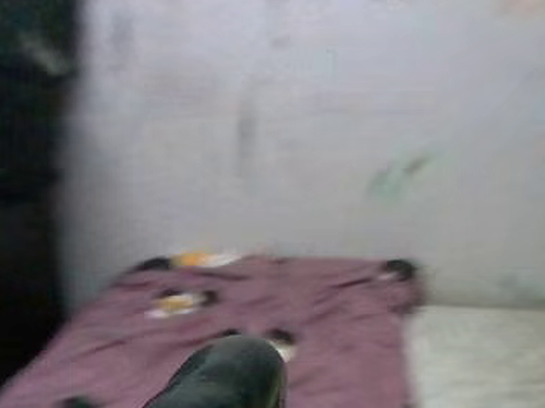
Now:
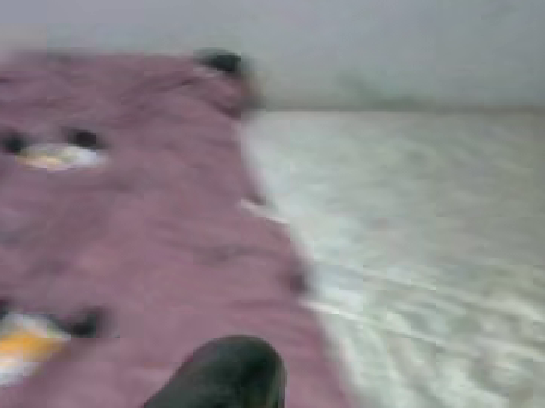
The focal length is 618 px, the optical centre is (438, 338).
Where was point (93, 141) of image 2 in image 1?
[287, 339]
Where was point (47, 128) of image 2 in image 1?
[257, 325]
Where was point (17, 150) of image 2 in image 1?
hidden
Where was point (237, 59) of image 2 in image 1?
[412, 268]
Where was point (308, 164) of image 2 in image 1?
[459, 368]
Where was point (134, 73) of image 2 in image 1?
[329, 275]
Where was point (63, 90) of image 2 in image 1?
[274, 289]
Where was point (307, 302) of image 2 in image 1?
out of view
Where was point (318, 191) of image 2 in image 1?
[462, 400]
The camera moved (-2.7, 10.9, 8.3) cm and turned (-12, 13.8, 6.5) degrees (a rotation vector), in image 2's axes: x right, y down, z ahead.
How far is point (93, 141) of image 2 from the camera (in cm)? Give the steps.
Same point in image 1: (287, 339)
Lens distortion: small
Without the rotation = (287, 339) rotated by (12, -13.8, -6.5) degrees = (104, 230)
Parallax in y = 230 − 141 = 89 px
Pixels from centre = 230 − 338 = -108 px
Depth = (focal length × move down − pixels from centre × move ahead) ÷ parallax = (618 × 10.9 − (-108) × 8.3) ÷ 89 = (6736.2 − (-896.4)) ÷ 89 = 7632.6 ÷ 89 = 85.8 cm
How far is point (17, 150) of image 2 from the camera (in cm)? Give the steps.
Same point in image 1: hidden, so can't triangulate
Depth ≈ 79.2 cm
